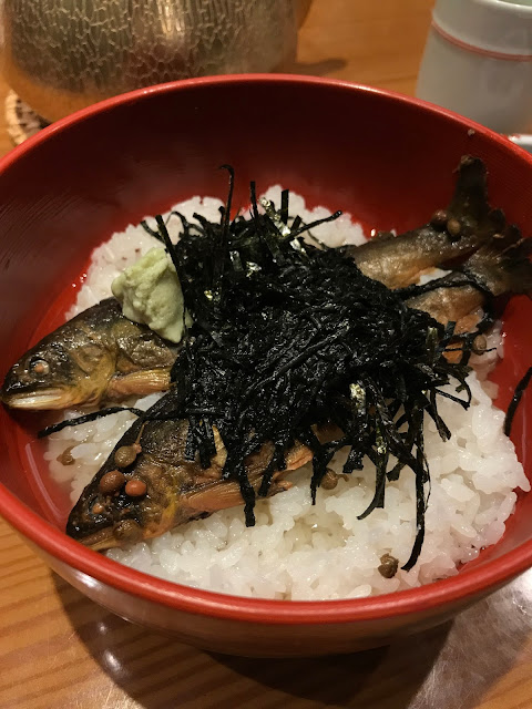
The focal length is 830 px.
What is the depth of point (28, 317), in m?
0.246
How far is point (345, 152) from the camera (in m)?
0.271
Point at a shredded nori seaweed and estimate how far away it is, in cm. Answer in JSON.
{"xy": [303, 355], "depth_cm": 21.2}
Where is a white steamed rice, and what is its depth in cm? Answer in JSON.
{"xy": [292, 516], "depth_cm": 21.4}
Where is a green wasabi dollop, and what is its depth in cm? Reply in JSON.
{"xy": [153, 295], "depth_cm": 22.9}
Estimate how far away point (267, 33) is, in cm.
29.0
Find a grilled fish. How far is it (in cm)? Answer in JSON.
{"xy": [164, 483], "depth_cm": 20.3}
